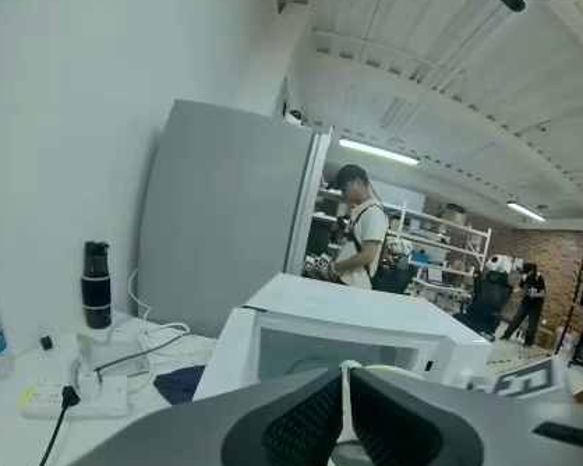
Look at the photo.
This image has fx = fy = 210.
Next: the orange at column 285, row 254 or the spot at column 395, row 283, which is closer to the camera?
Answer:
I can't spot any orange.
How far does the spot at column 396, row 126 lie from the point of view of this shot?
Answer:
2.62 m.
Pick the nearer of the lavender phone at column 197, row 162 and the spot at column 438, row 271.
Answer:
I don't see a lavender phone.
